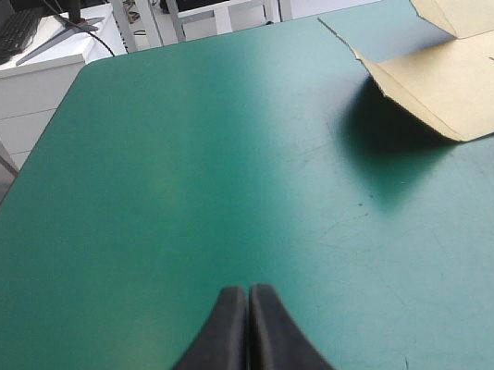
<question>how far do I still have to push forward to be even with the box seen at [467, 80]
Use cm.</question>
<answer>37.6 centimeters</answer>
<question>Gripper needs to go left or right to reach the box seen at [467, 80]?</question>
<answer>Right</answer>
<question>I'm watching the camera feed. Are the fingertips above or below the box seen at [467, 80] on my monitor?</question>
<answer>Below</answer>
